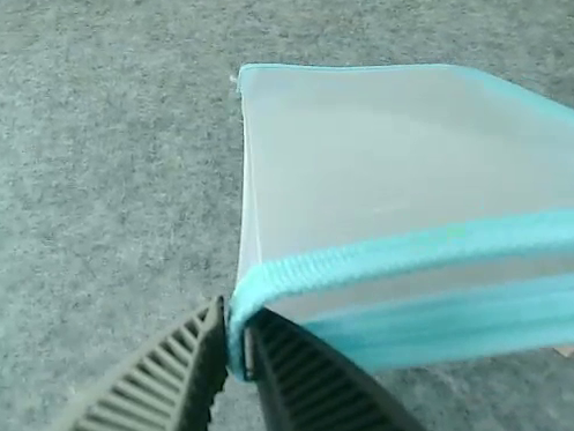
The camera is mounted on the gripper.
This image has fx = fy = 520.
Pixel (58,125) — depth? Answer in a sentence.
I'd say 26.5 centimetres.
How much farther than pixel (24,363) is pixel (573,62) from the camera? Answer in a sentence.
My estimate is 7.0 centimetres.
From the camera, how far is pixel (524,10)? Tell me briefly.
Roughly 30.1 centimetres.
Measure pixel (524,10) to pixel (58,125), straight line. Answer in a sentence.
The distance is about 26.1 centimetres.
pixel (408,246) or pixel (369,28) nearer to camera
Tell me briefly.
pixel (408,246)
What's the depth to pixel (180,164)? Answer in a sentence.
It's 25.3 centimetres away.
